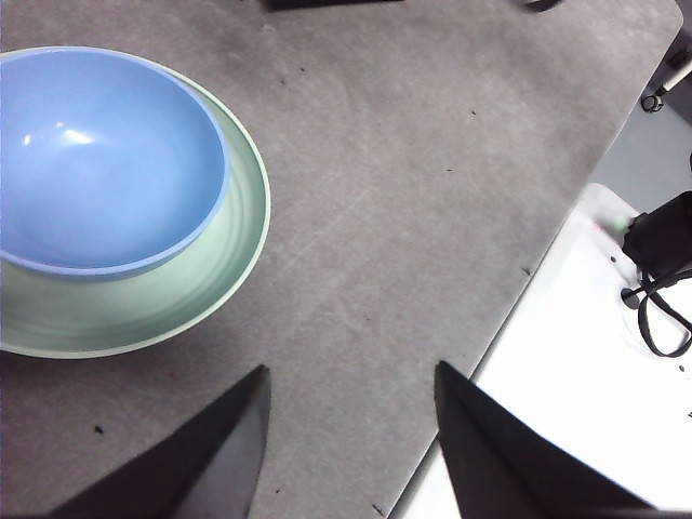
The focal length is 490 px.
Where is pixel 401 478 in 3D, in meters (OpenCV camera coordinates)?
(0.029, 0.135, 0.304)

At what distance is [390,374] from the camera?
0.329 meters

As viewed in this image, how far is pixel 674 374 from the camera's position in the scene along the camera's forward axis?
422mm

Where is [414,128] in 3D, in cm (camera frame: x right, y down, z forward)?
(5.3, -11.6, 43.1)

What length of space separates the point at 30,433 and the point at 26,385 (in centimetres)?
2.4

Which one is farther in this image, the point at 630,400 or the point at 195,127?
the point at 630,400

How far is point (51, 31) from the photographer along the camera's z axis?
339mm

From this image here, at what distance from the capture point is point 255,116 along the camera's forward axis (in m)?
0.371

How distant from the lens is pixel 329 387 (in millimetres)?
310

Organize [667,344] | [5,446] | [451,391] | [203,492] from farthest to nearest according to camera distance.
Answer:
[667,344] → [5,446] → [451,391] → [203,492]

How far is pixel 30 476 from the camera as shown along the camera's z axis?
0.780 feet

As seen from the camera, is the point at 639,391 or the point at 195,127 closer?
the point at 195,127

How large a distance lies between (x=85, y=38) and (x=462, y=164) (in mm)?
306

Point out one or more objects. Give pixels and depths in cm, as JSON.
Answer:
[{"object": "bowl", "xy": [98, 162], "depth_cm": 28.5}]

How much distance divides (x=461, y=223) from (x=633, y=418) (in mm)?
203

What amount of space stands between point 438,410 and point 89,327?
0.652ft

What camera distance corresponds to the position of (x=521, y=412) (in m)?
0.352

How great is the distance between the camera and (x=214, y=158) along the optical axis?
11.03 inches
